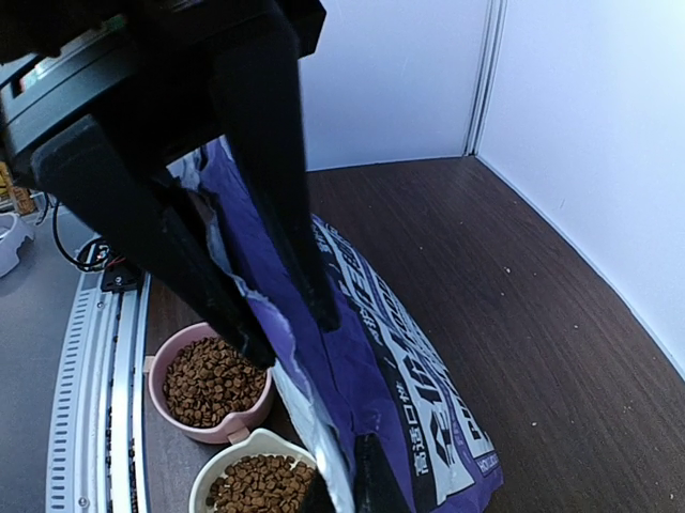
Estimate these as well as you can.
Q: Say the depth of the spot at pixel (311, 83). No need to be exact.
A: Somewhere near 0.65 m.
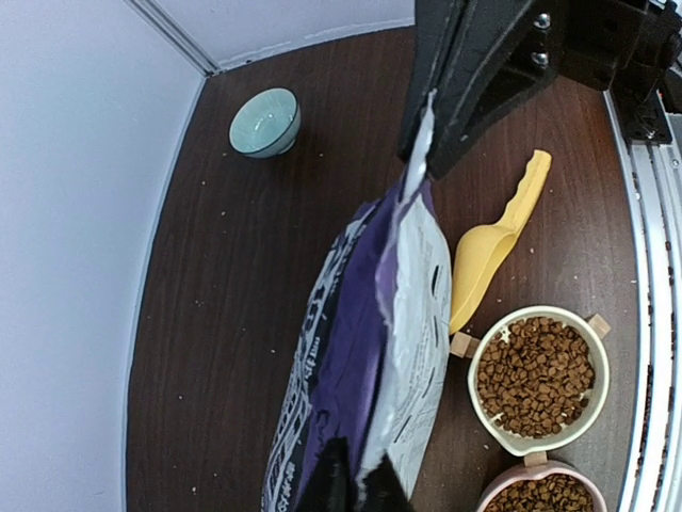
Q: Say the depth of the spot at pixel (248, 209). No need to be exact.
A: Somewhere near 0.50 m.
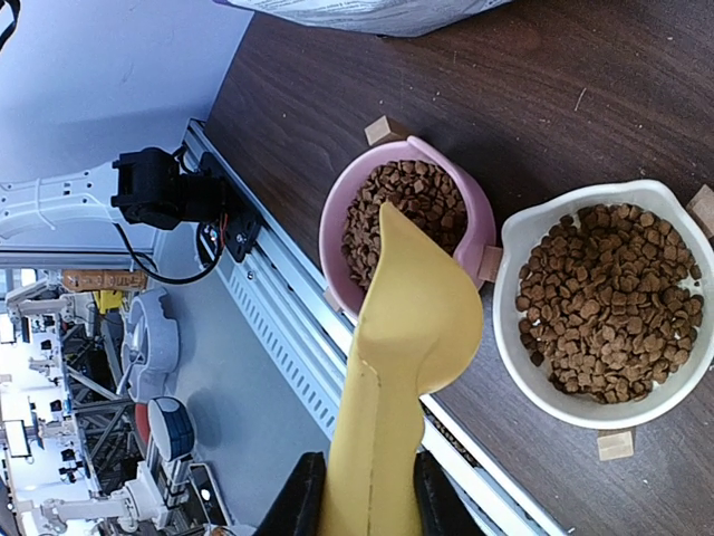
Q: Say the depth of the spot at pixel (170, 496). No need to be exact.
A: Somewhere near 0.67 m.
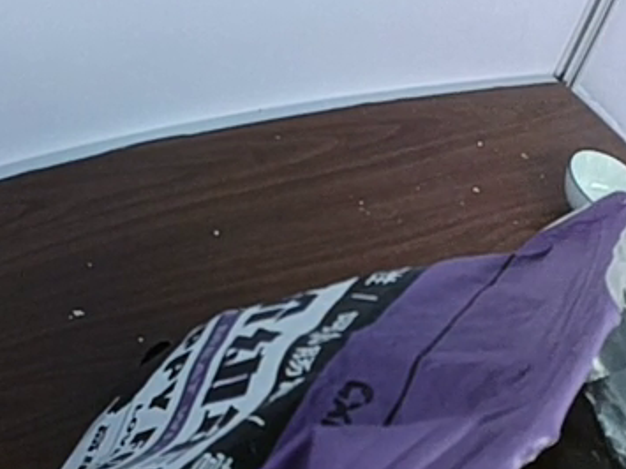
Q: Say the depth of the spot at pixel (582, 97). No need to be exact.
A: Somewhere near 0.87 m.
